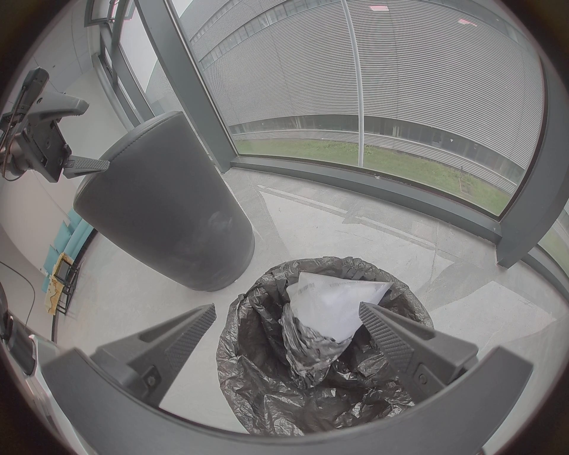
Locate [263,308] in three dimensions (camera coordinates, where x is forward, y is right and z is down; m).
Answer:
(0.170, -0.023, 0.096)

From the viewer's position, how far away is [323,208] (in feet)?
1.73

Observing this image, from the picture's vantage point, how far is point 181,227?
25.9 cm

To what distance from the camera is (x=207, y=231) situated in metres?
0.31

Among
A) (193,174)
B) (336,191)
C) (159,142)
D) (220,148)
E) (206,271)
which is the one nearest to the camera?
(159,142)

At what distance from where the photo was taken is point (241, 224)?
0.42 meters

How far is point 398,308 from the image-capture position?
13.1cm

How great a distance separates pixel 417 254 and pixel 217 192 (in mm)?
541

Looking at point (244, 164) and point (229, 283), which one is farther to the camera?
point (244, 164)

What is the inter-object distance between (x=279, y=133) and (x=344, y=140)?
1.016 feet

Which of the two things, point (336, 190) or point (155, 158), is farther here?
point (336, 190)

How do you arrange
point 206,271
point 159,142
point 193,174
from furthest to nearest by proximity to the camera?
1. point 206,271
2. point 193,174
3. point 159,142

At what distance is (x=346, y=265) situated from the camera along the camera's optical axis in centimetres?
16.8

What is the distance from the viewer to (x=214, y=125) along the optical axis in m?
0.74

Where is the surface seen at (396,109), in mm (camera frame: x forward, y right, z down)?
(312, 336, -351)

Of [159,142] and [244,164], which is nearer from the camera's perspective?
[159,142]

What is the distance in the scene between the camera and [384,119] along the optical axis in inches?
14.14

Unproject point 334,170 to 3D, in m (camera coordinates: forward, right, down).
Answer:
(0.576, 0.208, -0.232)

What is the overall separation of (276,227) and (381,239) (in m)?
0.34

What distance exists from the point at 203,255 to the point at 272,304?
219mm

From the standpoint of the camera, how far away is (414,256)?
0.34m

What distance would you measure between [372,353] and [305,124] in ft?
2.30

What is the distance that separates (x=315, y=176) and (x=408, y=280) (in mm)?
494
